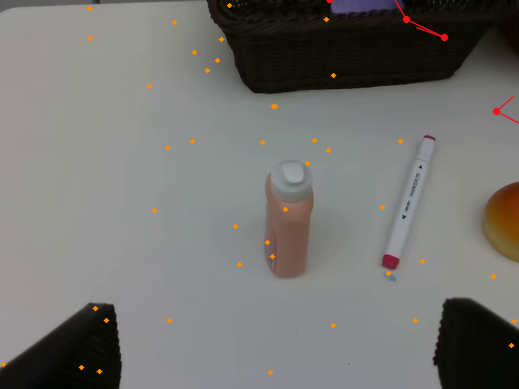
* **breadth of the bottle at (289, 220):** 4 cm
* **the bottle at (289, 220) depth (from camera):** 31 cm
